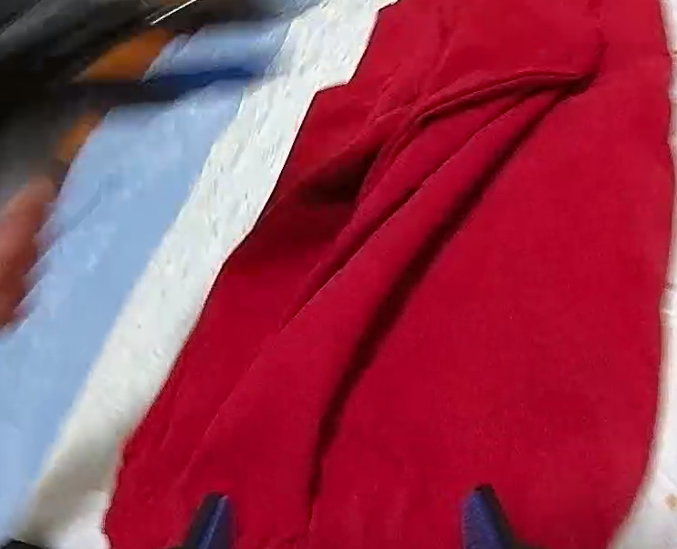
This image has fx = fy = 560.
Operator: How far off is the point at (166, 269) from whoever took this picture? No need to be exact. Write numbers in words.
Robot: Fifty-five centimetres
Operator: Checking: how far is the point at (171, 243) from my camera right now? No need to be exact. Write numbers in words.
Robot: Fifty-eight centimetres
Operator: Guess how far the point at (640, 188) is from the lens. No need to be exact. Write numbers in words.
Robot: Twenty-three centimetres
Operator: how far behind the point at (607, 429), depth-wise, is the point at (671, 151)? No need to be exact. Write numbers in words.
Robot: Seven centimetres
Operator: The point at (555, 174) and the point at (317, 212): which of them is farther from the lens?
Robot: The point at (317, 212)
